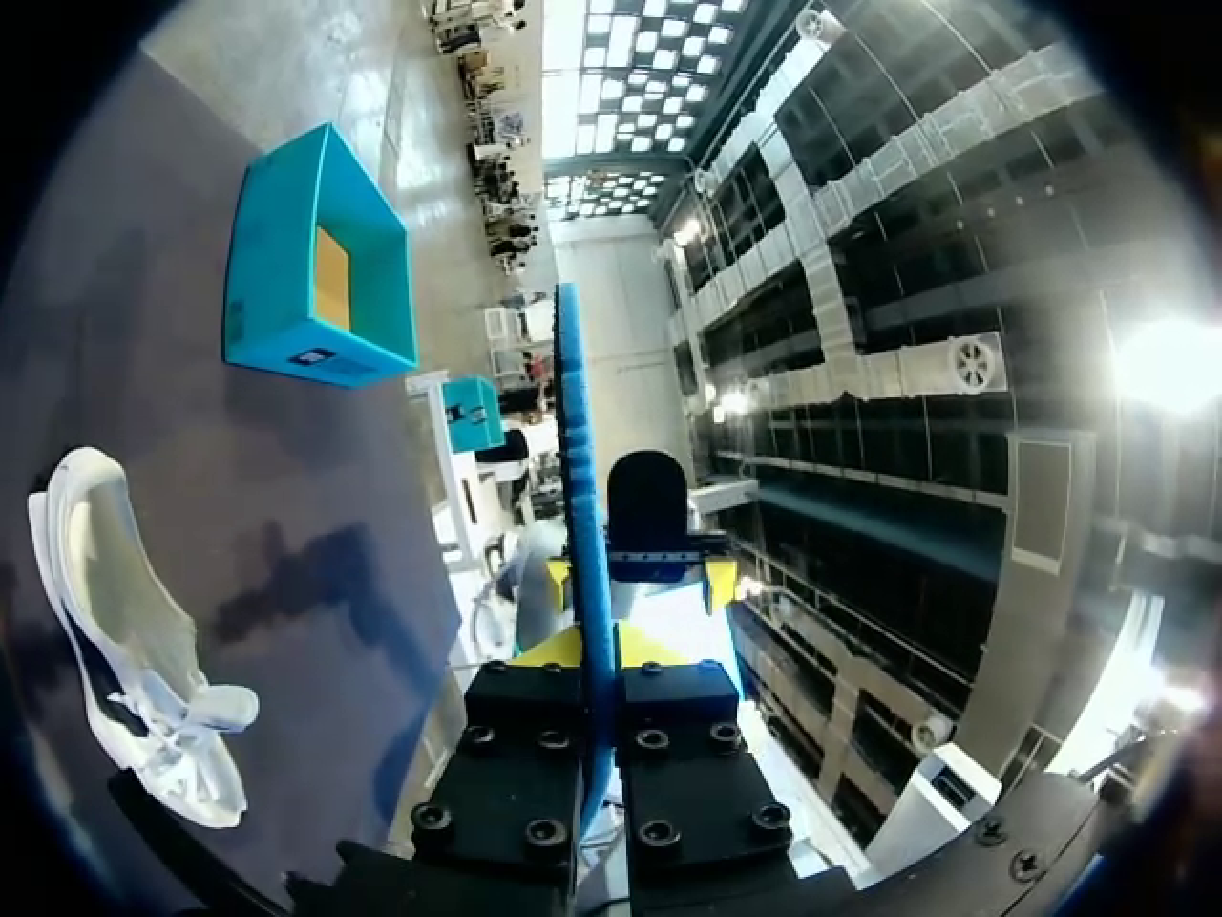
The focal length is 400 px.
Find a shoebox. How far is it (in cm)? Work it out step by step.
Position in the image: (472, 409)
Opposite edges: (467, 379), (479, 449)
Size in pixels = sqrt((479 - 467)^2 + (449 - 379)^2) = 71 px
True size ≈ 28.0 cm
Depth = focal length * true size / size in pixels = 400 * 28.0 / 71 = 157.7 cm
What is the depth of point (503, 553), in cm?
398.5
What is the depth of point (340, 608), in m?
0.469
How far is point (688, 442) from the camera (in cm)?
909.9
